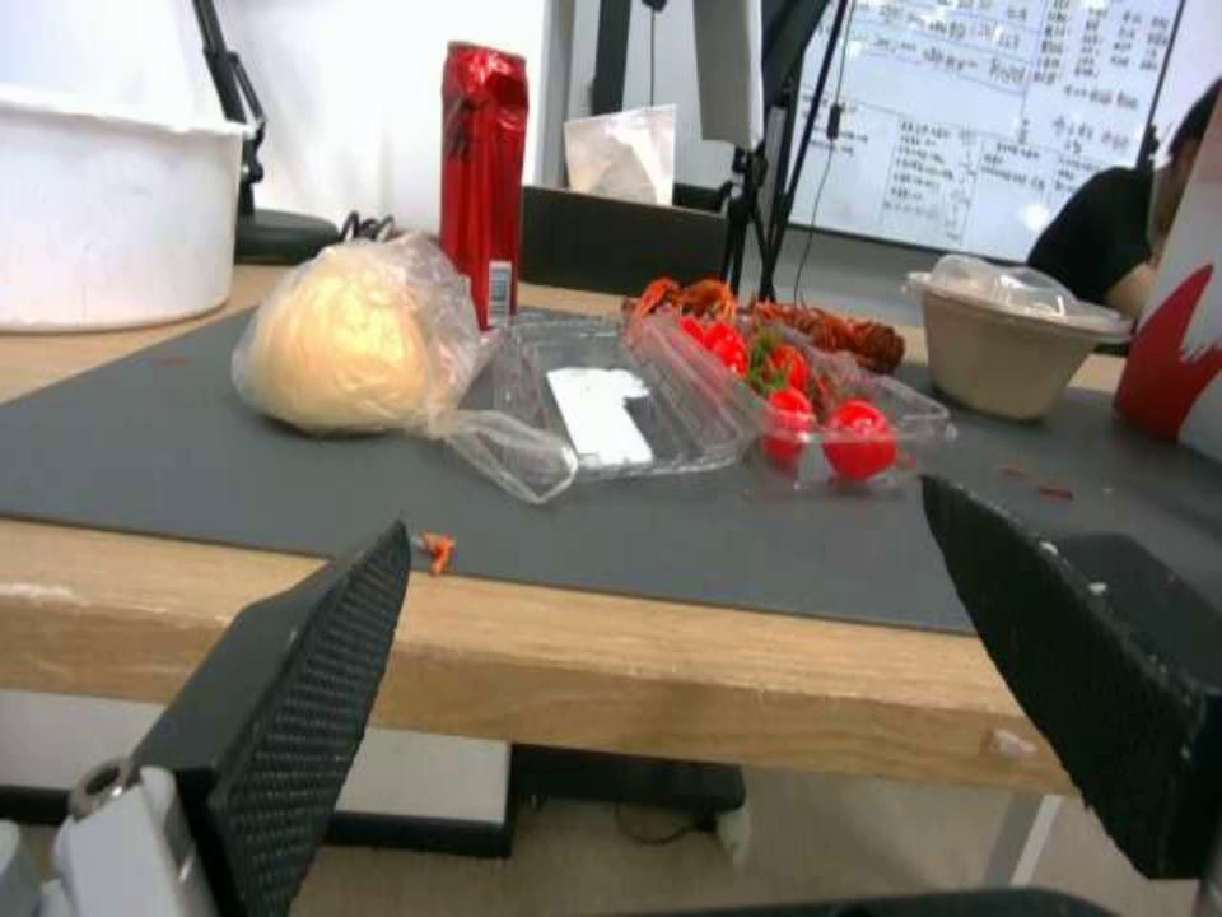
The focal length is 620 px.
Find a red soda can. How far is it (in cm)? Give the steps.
Position in the image: (485, 78)
Edge pixels: (442, 185), (520, 186)
Size in the image = sqrt((520 - 442)^2 + (186 - 185)^2) = 78 px
Actual size: about 5.1 cm
Depth = focal length * actual size / size in the image = 620 * 5.1 / 78 = 40.5 cm
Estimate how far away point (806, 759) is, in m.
0.178
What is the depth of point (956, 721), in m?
0.175
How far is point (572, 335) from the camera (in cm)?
43.5
